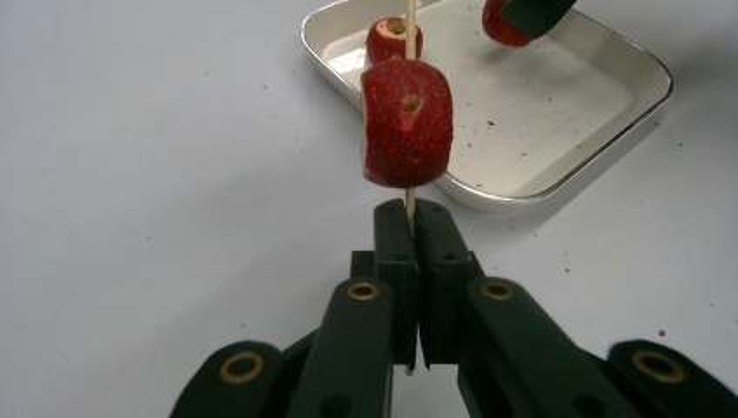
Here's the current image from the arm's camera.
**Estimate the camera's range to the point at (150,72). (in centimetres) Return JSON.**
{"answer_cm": 19.3}

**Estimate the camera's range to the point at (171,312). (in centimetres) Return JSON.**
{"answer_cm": 12.7}

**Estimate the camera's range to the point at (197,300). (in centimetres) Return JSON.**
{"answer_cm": 13.0}

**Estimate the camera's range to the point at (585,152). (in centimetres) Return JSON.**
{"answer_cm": 17.8}

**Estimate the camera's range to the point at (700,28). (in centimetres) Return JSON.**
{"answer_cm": 25.5}

